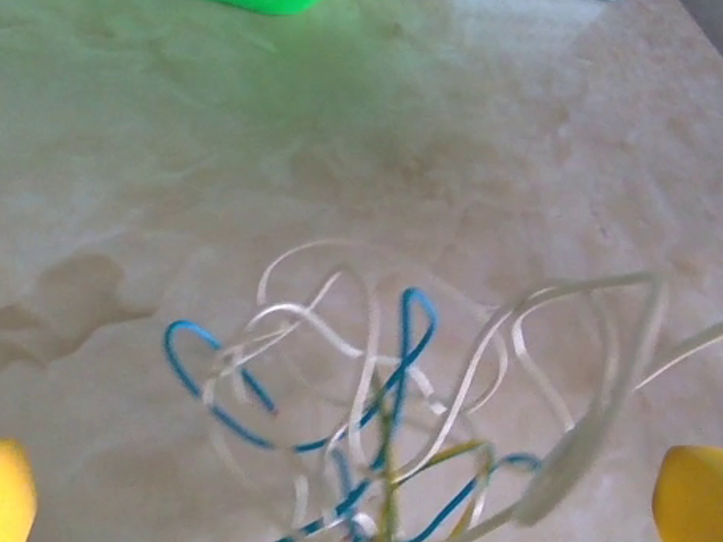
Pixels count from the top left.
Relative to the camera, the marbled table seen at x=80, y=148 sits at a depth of 20.0 cm.
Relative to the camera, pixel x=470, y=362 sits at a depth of 25.0 cm.
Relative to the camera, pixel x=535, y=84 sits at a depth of 36.6 cm.
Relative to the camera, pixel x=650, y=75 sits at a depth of 45.7 cm.
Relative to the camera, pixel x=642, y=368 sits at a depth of 30.1 cm.
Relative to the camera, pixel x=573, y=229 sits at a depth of 32.4 cm.
